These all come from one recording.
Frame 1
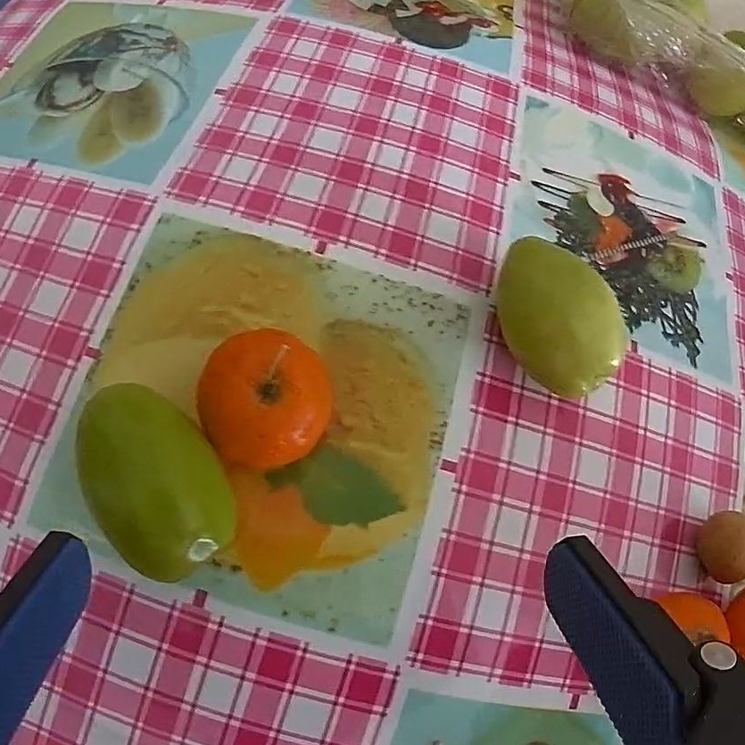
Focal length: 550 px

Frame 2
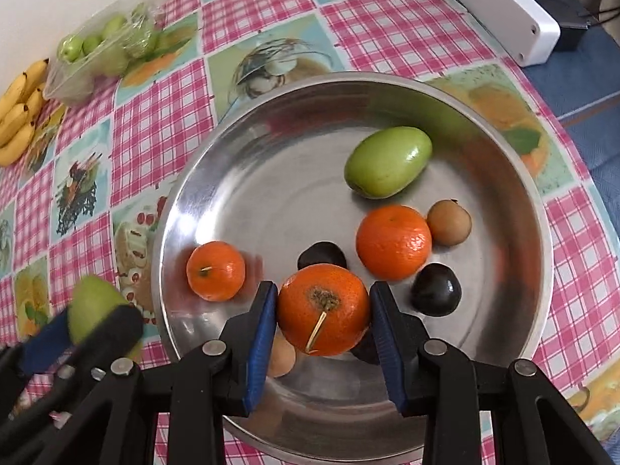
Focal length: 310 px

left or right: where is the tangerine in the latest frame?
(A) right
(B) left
B
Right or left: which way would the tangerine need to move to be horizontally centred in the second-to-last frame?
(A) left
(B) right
A
